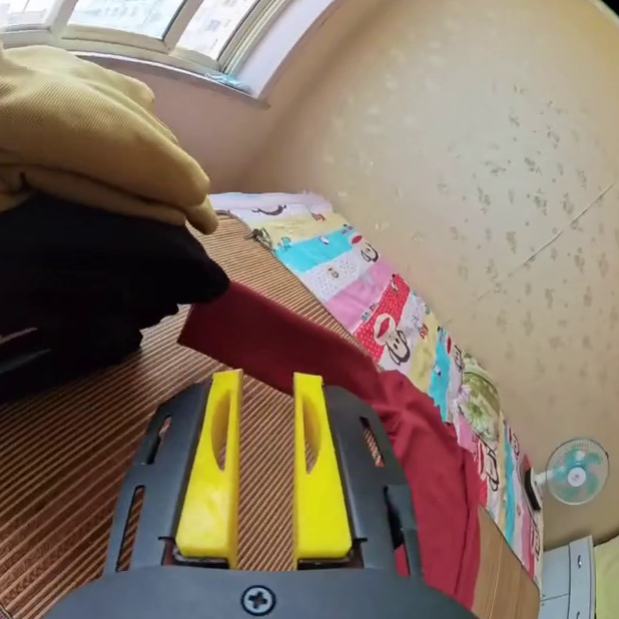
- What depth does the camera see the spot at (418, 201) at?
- approx. 1.54 m
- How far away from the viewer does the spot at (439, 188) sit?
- approx. 1.47 m
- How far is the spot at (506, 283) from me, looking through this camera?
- approx. 1.37 m
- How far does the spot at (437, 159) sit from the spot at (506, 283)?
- approx. 0.76 m
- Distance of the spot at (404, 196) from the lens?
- approx. 1.57 m
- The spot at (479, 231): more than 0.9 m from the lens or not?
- yes
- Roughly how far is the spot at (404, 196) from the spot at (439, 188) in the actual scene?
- approx. 0.21 m
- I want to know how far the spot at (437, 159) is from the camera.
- approx. 1.43 m
